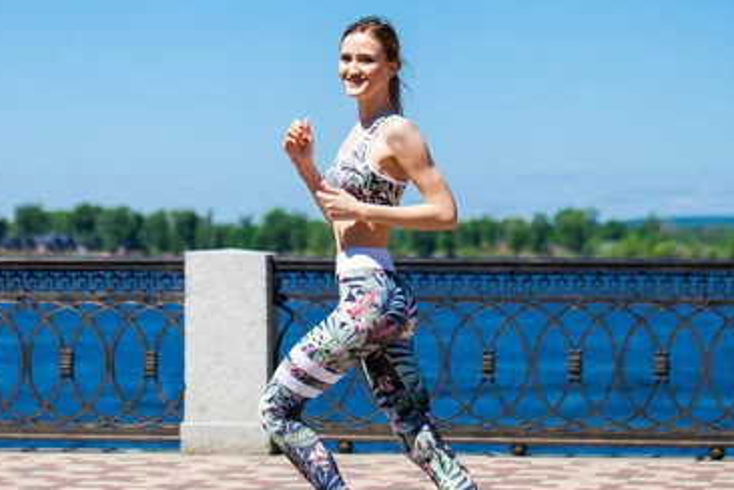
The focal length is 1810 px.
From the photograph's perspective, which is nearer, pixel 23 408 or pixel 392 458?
pixel 392 458

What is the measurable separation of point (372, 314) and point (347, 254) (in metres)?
0.26

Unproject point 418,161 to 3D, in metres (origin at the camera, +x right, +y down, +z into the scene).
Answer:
(0.18, -0.29, 6.25)

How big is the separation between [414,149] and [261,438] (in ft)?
18.4

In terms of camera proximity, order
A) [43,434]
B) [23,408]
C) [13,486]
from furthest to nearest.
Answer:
1. [23,408]
2. [43,434]
3. [13,486]

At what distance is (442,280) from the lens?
39.6 feet

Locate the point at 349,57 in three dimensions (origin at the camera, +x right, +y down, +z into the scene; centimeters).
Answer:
(-6, -66, 637)

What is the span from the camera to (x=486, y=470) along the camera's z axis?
1094cm

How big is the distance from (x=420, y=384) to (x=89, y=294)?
6101mm

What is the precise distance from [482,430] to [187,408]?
6.28 ft

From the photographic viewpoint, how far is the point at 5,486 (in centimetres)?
1024

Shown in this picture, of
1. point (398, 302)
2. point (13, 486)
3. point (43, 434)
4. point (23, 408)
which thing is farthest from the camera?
point (23, 408)

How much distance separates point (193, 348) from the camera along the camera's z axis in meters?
11.6

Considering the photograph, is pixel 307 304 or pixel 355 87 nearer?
pixel 355 87

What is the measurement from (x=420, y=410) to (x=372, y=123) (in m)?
1.02

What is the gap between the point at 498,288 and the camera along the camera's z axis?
12093mm

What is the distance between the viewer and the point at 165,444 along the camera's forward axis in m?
13.4

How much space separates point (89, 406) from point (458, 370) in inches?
2420

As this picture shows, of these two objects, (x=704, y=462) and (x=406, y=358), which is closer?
(x=406, y=358)

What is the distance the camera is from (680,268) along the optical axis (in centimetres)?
1171

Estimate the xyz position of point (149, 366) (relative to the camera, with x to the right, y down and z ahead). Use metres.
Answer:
(-1.52, 0.84, 12.60)

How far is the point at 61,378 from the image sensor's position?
12.7m

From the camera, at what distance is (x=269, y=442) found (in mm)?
11647
